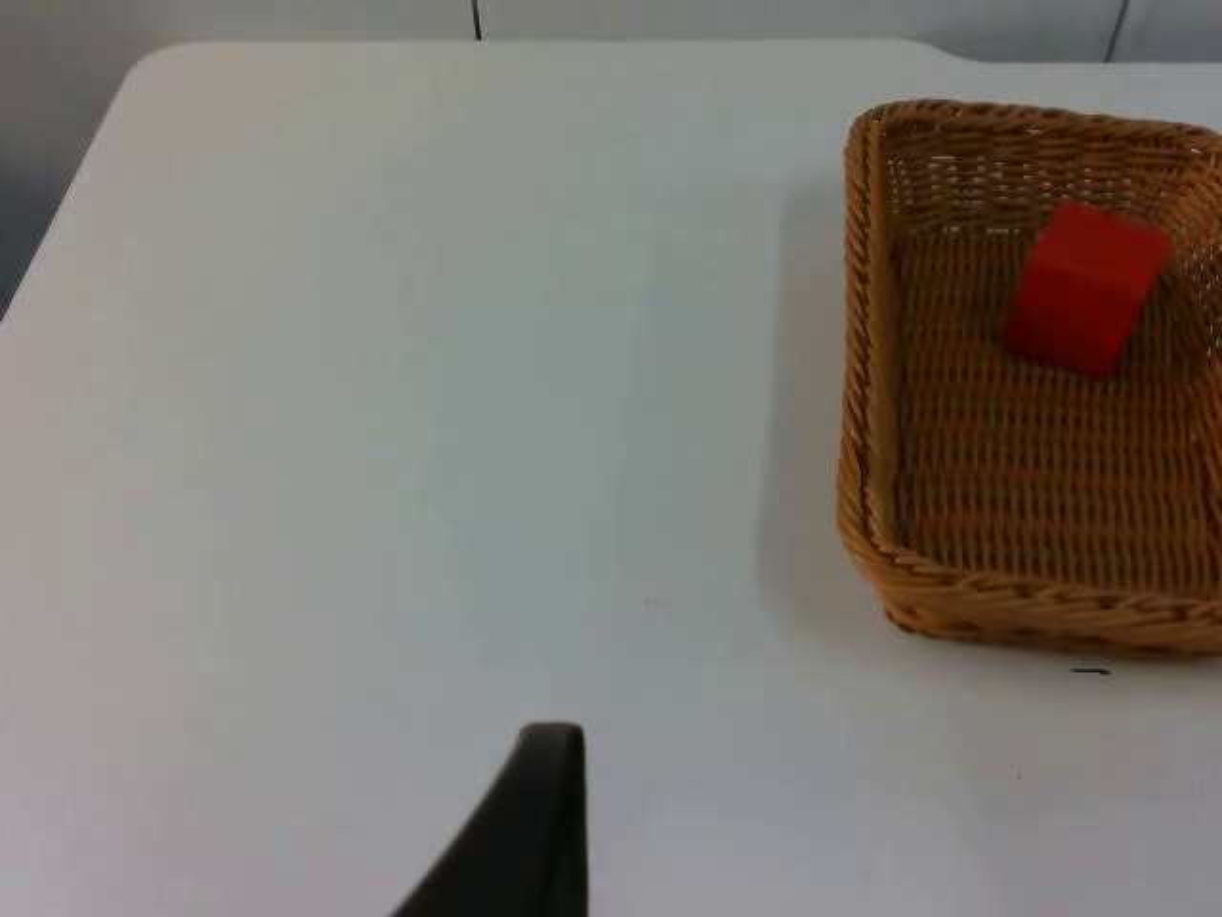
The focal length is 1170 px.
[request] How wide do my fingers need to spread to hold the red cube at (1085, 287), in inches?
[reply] 2.0 in.
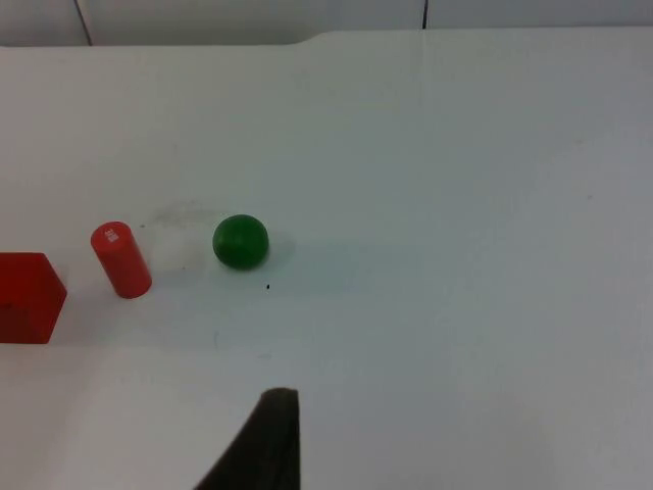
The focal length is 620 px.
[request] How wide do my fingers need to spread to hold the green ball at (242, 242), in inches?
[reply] 1.7 in.
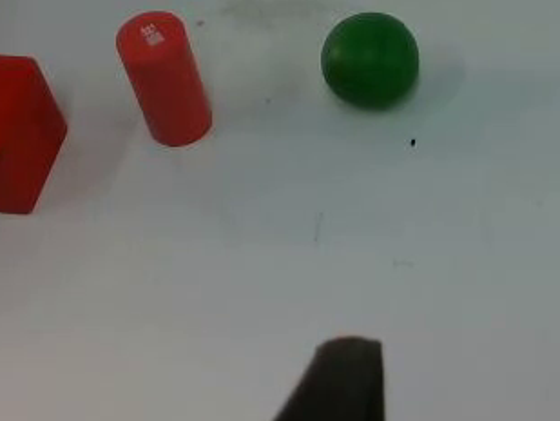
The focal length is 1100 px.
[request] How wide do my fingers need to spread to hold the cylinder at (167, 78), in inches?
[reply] 1.1 in.
